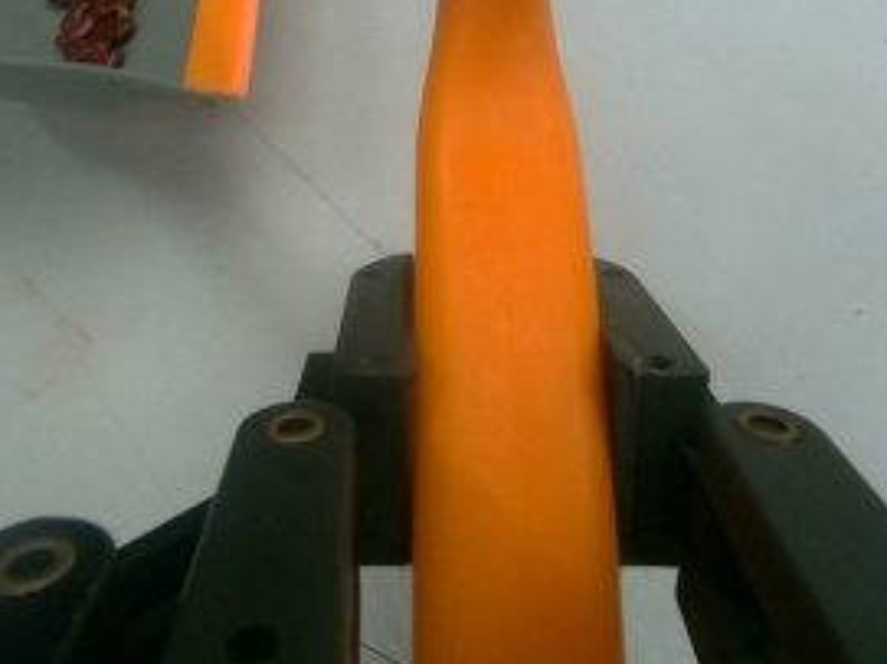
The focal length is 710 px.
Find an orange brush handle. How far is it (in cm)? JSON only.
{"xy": [515, 547], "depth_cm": 7.4}
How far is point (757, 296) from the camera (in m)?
0.212
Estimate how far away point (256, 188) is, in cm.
24.5
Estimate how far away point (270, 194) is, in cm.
24.3
